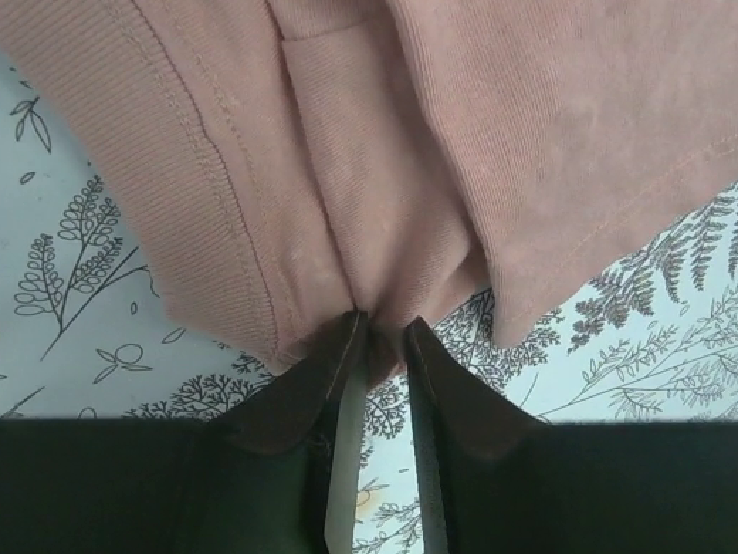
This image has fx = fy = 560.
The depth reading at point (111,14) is 0.091m.
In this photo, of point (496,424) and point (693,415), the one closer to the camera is point (496,424).
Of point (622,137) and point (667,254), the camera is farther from point (667,254).
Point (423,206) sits 0.134m from the camera.
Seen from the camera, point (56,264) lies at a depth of 0.115m.
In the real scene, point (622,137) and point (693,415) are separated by 0.179m, point to point.
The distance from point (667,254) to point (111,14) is 0.185m.
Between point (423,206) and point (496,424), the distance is 0.068m.
